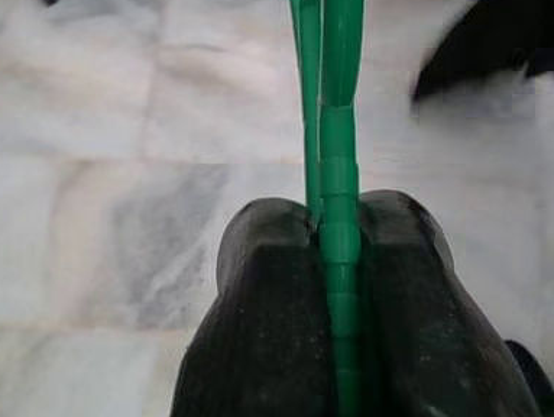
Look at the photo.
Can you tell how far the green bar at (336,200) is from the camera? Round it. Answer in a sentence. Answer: The camera is 8 centimeters from the green bar at (336,200).
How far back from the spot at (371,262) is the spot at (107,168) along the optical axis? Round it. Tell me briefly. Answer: 78 centimeters more distance.
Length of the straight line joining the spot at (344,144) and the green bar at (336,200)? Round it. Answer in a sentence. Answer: I get 1 centimeter.
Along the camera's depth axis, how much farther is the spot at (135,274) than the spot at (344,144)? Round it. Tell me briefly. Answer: Just about 72 centimeters.
